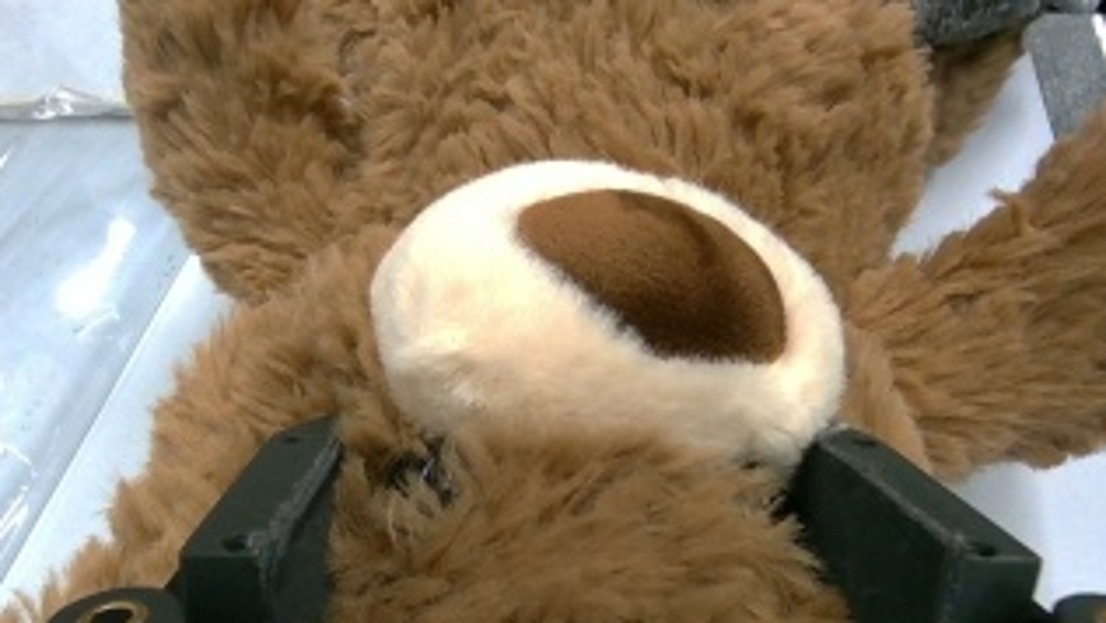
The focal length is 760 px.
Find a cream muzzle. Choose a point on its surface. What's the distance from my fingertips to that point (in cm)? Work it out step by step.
Where the fingertips would meet: at (565, 470), depth ≈ 11.4 cm
Cream muzzle: at (596, 299), depth ≈ 8.8 cm
Ahead = object depth − fingertip depth = 8.8 − 11.4 = -2.6 cm
Right of the fingertips ≈ 0.2 cm
Down from the fingertips ≈ -2.1 cm
Straight-line distance = √(ahead² + right² + down²) = √((-2.6)² + 0.2² + (-2.1)²) = 3.3 cm
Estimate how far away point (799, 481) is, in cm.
9.3
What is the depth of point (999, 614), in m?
0.070
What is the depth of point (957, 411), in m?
0.127
